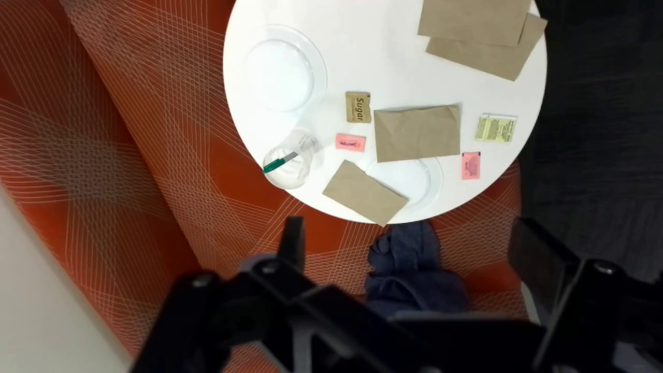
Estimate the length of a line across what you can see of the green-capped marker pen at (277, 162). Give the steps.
True size: about 7.8 cm
Opposite edges: (262, 171), (296, 153)
Apparent size = sqrt((296 - 262)^2 + (171 - 153)^2) = 38 px
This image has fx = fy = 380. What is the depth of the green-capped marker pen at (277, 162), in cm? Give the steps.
Depth = focal length * true size / apparent size = 380 * 7.8 / 38 = 78.0 cm
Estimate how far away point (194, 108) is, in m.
1.110
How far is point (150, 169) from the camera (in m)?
1.257
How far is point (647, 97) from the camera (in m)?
1.381
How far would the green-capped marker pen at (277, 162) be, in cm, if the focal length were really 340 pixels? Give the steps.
Depth = focal length * true size / apparent size = 340 * 7.8 / 38 = 69.8 cm
